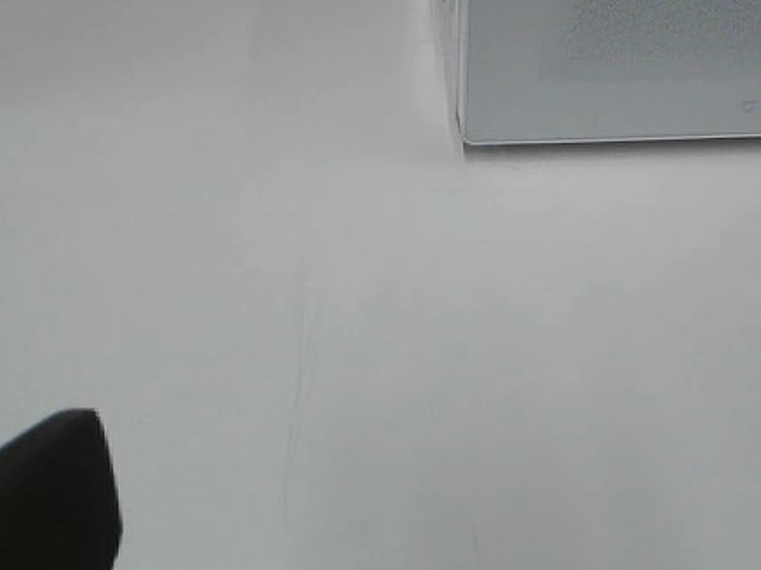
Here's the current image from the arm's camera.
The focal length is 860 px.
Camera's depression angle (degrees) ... 50 deg
